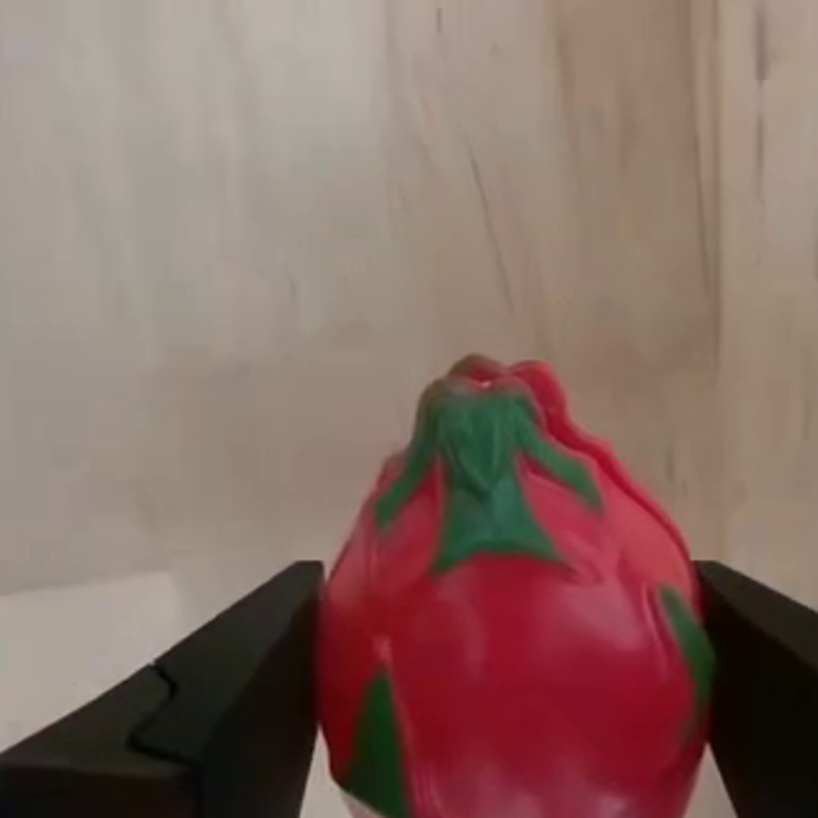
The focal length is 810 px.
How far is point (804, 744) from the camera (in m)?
0.079
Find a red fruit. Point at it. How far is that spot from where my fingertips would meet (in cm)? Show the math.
Where the fingertips would meet: pixel (527, 596), depth ≈ 10.9 cm
Red fruit: pixel (514, 651), depth ≈ 7.5 cm
Forward = object depth - fingertip depth = 7.5 - 10.9 = -3.4 cm
Right of the fingertips ≈ -0.4 cm
Down from the fingertips ≈ 0.0 cm
Total distance = √(forward² + right² + down²) = √((-3.4)² + (-0.4)² + 0.0²) = 3.4 cm
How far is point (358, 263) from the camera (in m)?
0.126
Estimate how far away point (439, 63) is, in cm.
11.9
